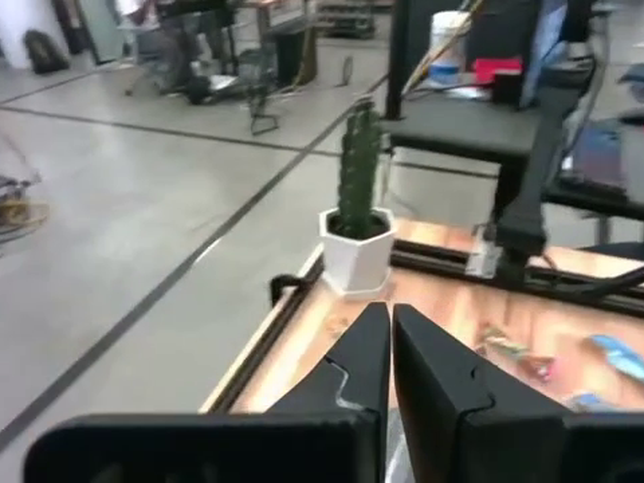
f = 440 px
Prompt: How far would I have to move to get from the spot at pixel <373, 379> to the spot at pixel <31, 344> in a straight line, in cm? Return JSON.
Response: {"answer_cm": 203.2}

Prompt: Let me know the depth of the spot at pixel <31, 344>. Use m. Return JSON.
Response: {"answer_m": 1.723}

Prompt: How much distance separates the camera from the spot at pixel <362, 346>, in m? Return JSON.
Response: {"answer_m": 0.079}

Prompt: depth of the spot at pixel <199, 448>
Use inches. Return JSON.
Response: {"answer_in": 1.4}

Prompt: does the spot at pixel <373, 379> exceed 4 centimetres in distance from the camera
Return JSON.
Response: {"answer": true}

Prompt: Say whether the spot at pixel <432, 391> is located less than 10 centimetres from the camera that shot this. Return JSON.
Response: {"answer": true}

